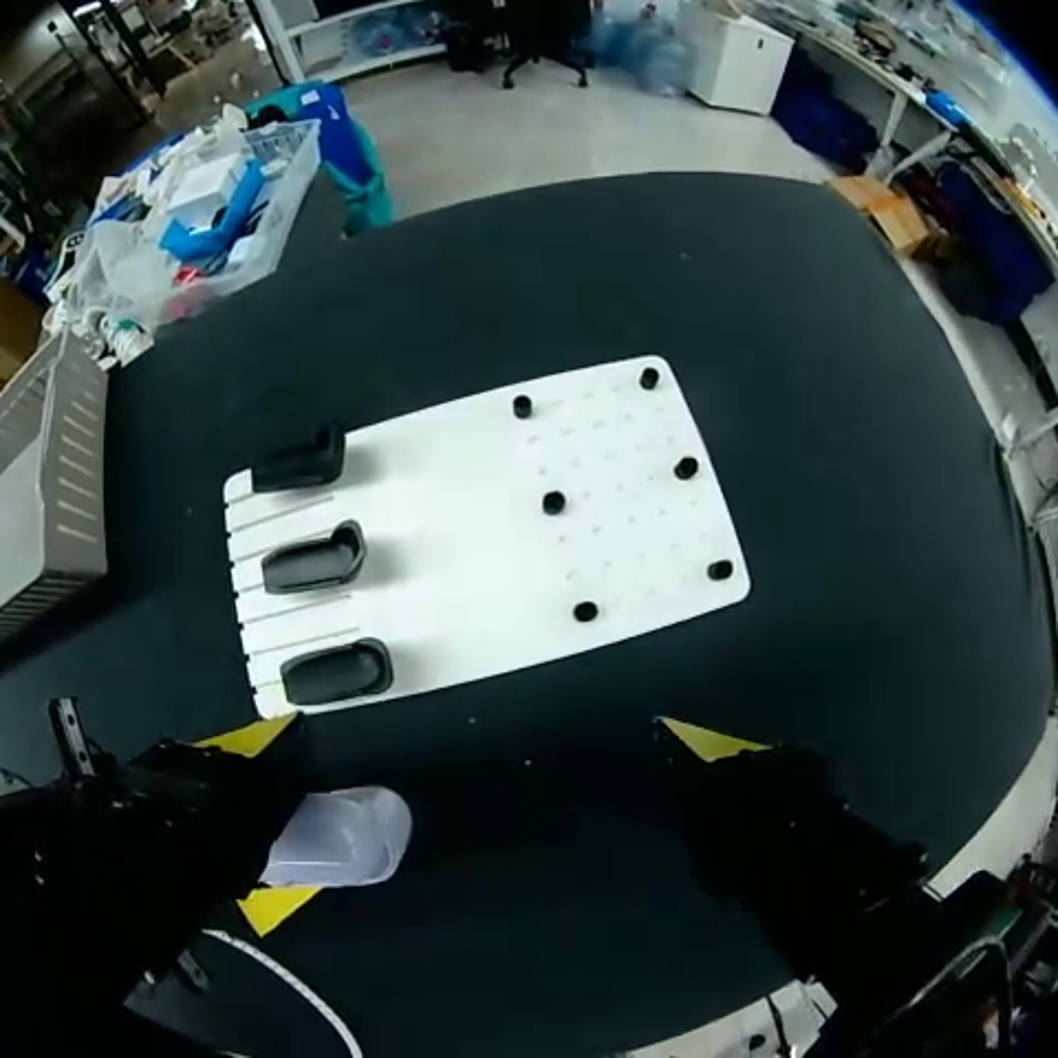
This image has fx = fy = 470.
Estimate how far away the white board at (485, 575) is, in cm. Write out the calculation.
Actual size ~ 16.0 cm
Edge pixels: (441, 405), (510, 672)
Size in pixels = sqrt((510 - 441)**2 + (672 - 405)**2) = 276 px
Distance from the camera = focal length * actual size / size in pixels = 470 * 16.0 / 276 = 27.2 cm
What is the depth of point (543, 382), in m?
0.266
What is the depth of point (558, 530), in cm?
25.2
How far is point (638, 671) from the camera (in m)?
0.242
